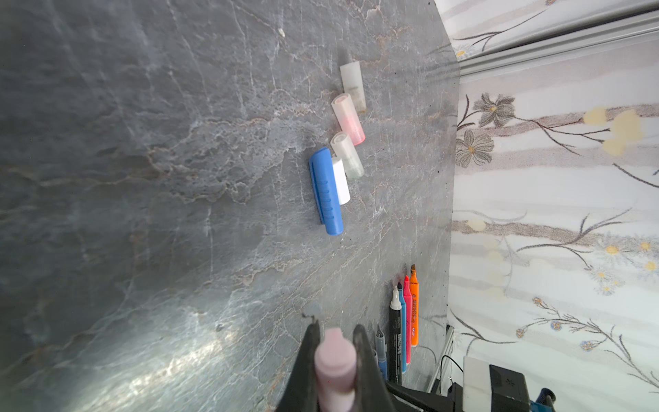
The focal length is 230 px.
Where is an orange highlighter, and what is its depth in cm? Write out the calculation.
Position in the image: (413, 275)
Opposite edges: (414, 264), (414, 346)
Span in pixels = 346 - 264 = 82 px
Actual span ≈ 11.8 cm
Distance from the camera = focal length · actual span / span in pixels = 230 · 11.8 / 82 = 33.1 cm
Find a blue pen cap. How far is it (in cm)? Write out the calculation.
Position in the image: (321, 168)
Opposite edges: (318, 150), (332, 235)
Span in pixels = √((332 - 318)² + (235 - 150)²) = 86 px
Actual span ≈ 5.7 cm
Distance from the camera = focal length · actual span / span in pixels = 230 · 5.7 / 86 = 15.2 cm
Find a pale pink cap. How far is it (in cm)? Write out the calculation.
Position in the image: (335, 356)
Opposite edges: (315, 369), (355, 369)
Span in pixels = 355 - 315 = 40 px
Actual span ≈ 1.2 cm
Distance from the camera = focal length · actual span / span in pixels = 230 · 1.2 / 40 = 6.9 cm
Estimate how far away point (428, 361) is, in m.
0.493
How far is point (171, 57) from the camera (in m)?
0.091
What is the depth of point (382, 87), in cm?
24.1
